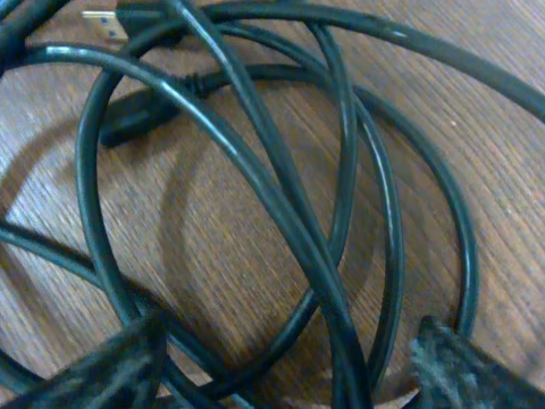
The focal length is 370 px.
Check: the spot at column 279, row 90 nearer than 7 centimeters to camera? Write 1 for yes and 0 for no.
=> 0
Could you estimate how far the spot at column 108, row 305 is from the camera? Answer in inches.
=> 4.8 inches from the camera.
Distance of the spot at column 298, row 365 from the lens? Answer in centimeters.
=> It's about 11.7 centimeters away.
